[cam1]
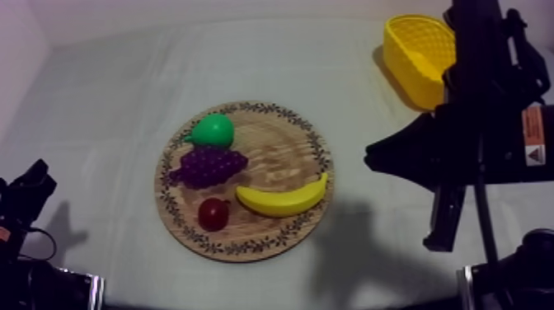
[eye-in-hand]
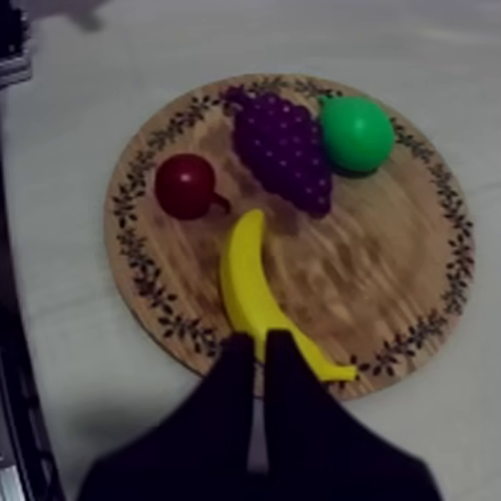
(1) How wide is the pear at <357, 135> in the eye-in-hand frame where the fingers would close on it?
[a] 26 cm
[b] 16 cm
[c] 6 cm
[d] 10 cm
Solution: c
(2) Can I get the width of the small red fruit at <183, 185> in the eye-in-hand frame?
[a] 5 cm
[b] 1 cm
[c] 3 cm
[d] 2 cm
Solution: a
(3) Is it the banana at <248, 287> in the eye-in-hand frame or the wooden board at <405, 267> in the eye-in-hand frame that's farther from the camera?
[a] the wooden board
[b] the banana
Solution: a
